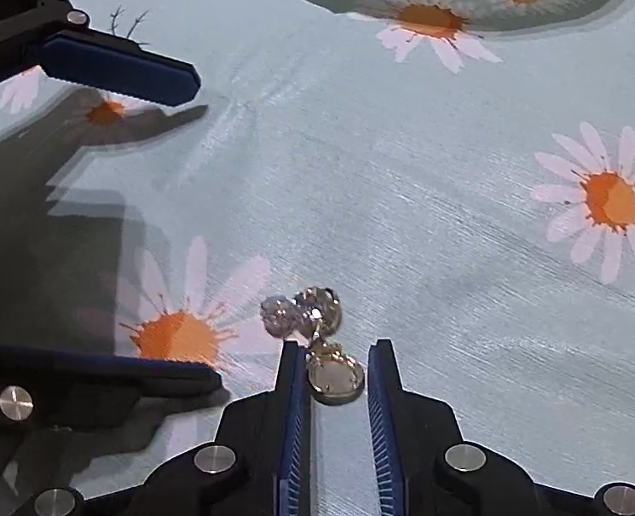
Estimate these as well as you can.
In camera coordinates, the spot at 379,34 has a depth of 7.3 in.
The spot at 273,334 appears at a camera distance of 5.2 in.
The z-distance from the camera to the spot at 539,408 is 4.5 in.
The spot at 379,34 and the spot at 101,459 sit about 6.7 in from each other.
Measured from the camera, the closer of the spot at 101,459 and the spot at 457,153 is the spot at 101,459.
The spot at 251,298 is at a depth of 5.4 in.
